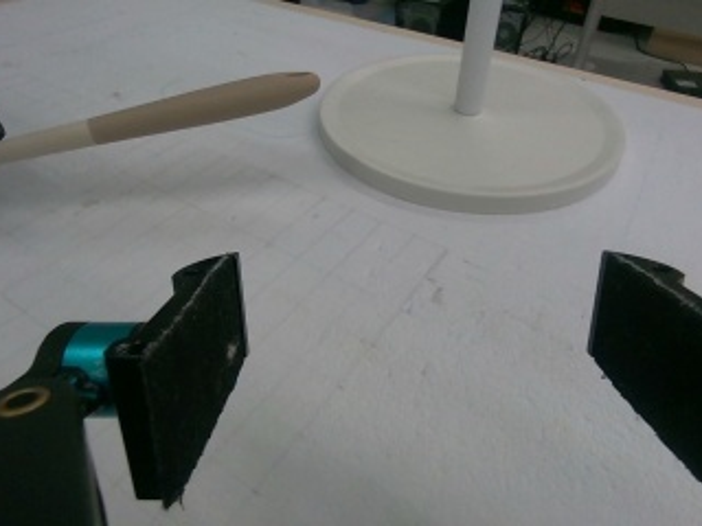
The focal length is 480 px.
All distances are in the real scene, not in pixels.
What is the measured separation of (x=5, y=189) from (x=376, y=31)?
1.174ft

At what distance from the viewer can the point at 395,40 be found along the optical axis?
1.525 feet

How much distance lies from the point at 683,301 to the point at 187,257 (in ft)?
0.696

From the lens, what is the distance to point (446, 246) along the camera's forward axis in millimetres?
244

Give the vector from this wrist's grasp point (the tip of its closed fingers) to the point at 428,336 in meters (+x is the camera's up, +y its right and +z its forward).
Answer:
(-0.025, 0.020, 0.091)

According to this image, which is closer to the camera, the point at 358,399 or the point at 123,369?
the point at 123,369

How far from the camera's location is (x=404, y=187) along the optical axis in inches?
10.61

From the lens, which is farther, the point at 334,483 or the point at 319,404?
the point at 319,404

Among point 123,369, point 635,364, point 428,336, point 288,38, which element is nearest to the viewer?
point 123,369

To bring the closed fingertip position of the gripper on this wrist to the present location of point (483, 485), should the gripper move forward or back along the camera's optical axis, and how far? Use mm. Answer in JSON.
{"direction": "forward", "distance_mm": 46}

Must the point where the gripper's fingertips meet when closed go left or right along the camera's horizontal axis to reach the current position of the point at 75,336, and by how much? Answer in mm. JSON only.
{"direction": "left", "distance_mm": 57}

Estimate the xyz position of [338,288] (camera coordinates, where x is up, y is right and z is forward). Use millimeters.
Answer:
(-12, -5, 224)

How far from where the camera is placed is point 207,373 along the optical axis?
0.274ft

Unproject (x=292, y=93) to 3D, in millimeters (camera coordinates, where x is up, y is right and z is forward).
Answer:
(88, -30, 249)

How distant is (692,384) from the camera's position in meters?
0.074

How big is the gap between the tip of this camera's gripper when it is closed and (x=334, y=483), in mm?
85

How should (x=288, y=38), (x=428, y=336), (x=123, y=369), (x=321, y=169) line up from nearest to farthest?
(x=123, y=369), (x=428, y=336), (x=321, y=169), (x=288, y=38)

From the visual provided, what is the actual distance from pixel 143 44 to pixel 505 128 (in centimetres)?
35.1

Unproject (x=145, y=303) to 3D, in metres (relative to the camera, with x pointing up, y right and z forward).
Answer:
(-0.018, -0.092, 0.218)

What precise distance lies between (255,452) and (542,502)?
98 millimetres

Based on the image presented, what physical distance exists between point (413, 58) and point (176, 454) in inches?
15.48

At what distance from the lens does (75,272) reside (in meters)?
0.232

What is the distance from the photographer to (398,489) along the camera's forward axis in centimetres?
15.8

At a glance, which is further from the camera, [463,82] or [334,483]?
[463,82]

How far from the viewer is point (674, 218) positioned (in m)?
0.261

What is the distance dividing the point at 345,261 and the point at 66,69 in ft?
1.110

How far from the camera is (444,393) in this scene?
18.3cm
